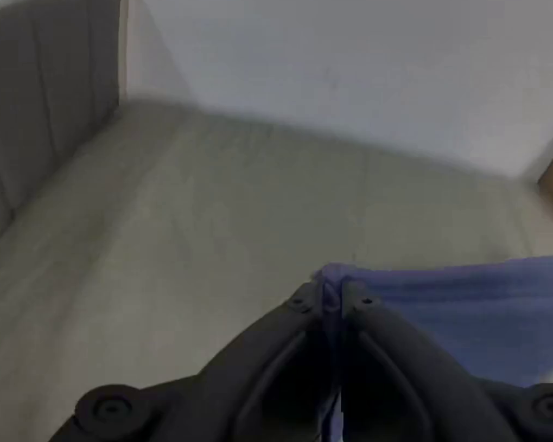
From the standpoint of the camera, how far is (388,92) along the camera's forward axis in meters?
0.736

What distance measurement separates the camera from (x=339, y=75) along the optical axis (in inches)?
28.38

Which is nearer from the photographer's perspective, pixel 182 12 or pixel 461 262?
pixel 461 262

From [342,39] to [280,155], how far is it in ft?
1.085

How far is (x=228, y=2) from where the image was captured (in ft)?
2.014

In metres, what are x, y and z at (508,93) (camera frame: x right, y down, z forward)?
(0.682, -0.356, 0.675)

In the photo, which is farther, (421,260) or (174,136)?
(174,136)

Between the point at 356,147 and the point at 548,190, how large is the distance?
2.627 feet

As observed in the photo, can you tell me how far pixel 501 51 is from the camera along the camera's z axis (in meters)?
0.590

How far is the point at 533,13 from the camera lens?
0.485 metres

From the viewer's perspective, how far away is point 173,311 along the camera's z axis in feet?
1.375

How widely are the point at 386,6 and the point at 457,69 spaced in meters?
0.272

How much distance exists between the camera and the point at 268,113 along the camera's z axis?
0.826 meters

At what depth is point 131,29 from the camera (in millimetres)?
675

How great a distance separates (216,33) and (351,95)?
1.299 ft

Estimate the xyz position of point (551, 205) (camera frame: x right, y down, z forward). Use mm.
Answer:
(965, -6, 802)

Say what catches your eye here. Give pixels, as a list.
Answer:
- shirt (502, 298)

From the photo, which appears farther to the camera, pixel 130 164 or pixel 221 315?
pixel 130 164
